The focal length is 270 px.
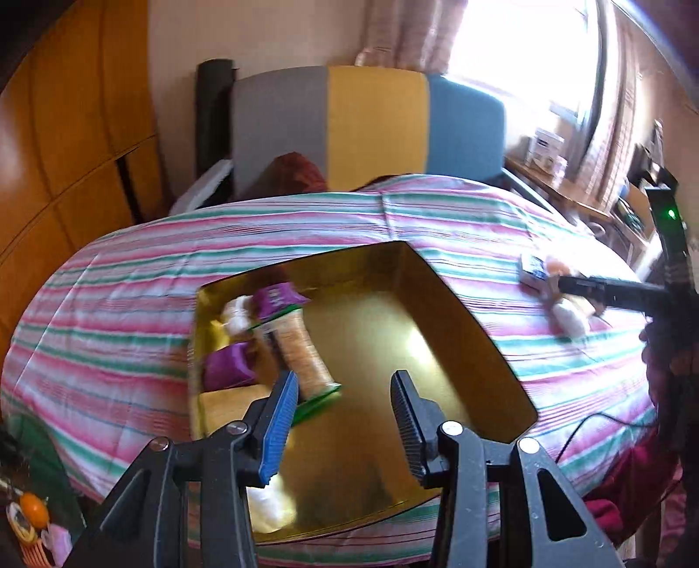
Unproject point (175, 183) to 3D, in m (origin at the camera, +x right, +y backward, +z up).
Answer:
(-0.895, -1.122, 0.652)

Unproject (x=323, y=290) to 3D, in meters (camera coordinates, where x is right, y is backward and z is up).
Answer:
(-0.026, -0.354, 0.019)

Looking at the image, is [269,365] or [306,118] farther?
[306,118]

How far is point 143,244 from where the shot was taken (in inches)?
17.80

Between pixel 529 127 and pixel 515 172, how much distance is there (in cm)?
36.5

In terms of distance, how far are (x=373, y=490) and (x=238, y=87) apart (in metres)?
1.205

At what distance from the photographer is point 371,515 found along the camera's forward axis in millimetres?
174

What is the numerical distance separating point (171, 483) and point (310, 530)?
0.586 ft

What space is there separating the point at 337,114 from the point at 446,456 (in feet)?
3.418

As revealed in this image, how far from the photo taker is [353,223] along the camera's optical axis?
0.474 m

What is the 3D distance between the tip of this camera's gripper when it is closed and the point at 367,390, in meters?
0.141

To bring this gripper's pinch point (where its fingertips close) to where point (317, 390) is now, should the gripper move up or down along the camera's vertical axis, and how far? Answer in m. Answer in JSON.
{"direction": "down", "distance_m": 0.042}

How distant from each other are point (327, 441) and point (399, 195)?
48.6 cm

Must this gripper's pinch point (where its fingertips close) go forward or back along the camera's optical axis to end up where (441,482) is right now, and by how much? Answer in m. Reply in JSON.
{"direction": "back", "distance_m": 0.071}

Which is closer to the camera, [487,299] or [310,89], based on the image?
[487,299]

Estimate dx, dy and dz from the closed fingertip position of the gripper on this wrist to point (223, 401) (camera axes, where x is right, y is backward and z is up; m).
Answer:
(-0.106, -0.079, -0.050)

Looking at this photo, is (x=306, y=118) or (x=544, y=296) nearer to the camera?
(x=544, y=296)

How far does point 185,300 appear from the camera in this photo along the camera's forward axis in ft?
1.120

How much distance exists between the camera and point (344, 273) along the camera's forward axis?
0.355 metres

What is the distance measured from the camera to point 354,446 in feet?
0.723

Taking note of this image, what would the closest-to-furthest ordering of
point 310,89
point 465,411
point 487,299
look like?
point 465,411
point 487,299
point 310,89

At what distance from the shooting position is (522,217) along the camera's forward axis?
0.516m

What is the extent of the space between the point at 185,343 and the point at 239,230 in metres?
0.249

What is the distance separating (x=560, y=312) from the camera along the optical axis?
1.022 feet

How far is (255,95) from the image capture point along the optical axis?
2.434 ft

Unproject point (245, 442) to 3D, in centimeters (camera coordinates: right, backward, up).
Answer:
(-3.0, -7.1, -4.2)

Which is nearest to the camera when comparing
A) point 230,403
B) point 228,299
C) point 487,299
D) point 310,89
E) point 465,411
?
point 230,403
